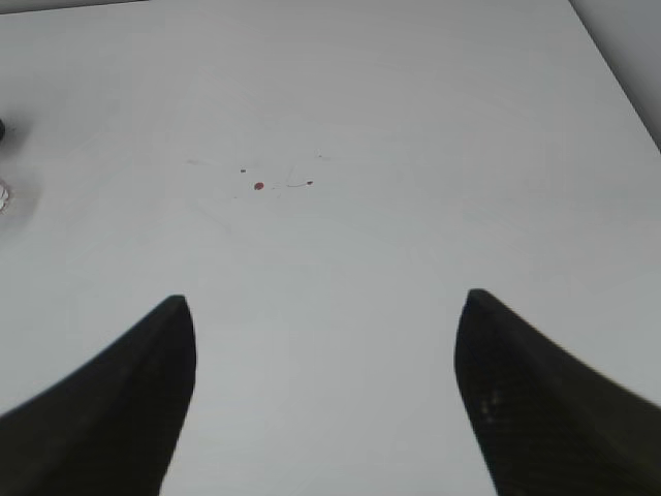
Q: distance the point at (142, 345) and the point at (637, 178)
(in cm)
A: 43.8 cm
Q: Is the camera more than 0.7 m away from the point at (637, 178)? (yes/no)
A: No
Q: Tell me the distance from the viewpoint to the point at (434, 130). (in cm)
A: 46.8 cm
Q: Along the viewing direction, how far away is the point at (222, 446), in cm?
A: 31.5 cm
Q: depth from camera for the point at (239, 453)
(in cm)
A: 31.3 cm
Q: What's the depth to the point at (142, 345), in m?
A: 0.092 m
